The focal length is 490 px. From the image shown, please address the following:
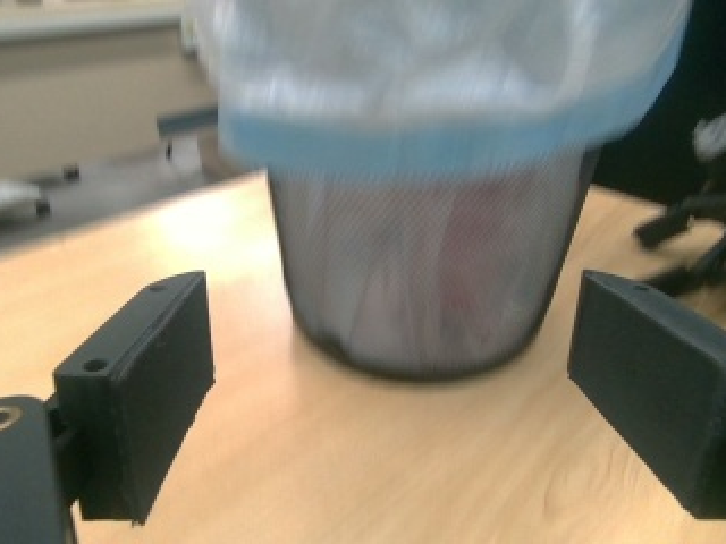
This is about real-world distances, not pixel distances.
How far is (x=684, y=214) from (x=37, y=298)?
541mm

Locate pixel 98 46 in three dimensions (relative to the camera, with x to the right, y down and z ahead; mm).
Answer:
(-715, -610, 1290)

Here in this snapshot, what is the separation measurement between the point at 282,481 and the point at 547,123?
0.212 m

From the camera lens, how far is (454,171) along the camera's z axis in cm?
20.6

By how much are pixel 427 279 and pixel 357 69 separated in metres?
0.117

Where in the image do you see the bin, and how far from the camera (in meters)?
(427, 273), 0.261 meters

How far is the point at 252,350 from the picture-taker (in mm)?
339

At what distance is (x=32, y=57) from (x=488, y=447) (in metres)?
1.454

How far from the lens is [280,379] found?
1.036 ft

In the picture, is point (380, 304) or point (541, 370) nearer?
point (380, 304)

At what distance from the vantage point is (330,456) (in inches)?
10.55

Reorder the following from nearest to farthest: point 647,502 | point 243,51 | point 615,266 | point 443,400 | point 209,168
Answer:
point 243,51
point 647,502
point 443,400
point 615,266
point 209,168

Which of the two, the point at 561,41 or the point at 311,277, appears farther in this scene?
the point at 311,277

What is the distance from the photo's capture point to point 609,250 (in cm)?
46.0

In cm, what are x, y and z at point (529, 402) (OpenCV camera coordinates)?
(10.0, 7.9, 30.2)

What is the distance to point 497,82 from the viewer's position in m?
0.187

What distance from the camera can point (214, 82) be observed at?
0.229 metres

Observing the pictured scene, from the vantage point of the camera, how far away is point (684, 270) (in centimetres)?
35.9
